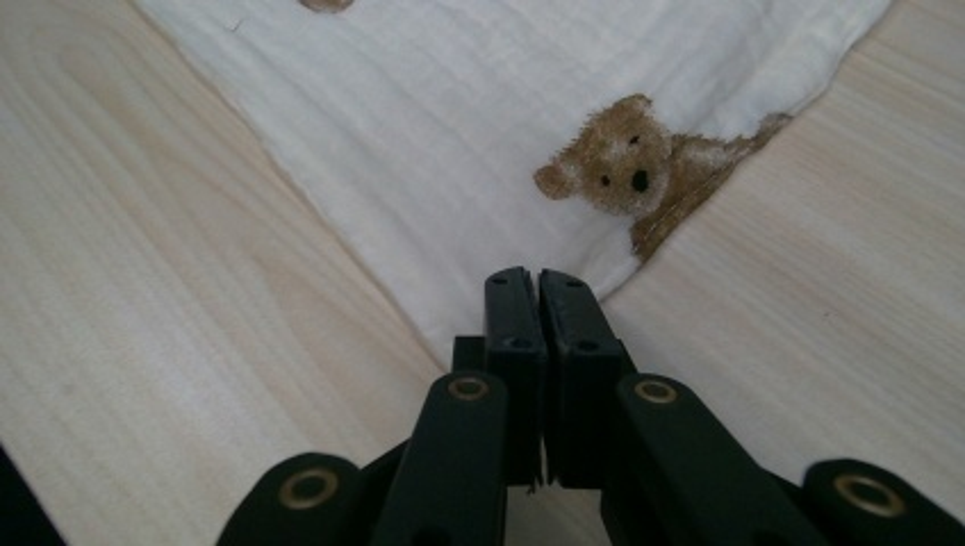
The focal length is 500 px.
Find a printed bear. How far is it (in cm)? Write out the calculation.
Position in the image: (645, 171)
Edges: (616, 104), (706, 196)
Apparent size = sqrt((706 - 616)**2 + (196 - 104)**2) = 129 px
Actual size ~ 3.6 cm
Distance from the camera = focal length * actual size / apparent size = 500 * 3.6 / 129 = 14.0 cm
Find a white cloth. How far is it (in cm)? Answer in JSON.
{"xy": [410, 101], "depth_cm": 14.2}
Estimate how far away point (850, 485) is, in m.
0.05
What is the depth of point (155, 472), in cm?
10.9
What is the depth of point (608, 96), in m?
0.14
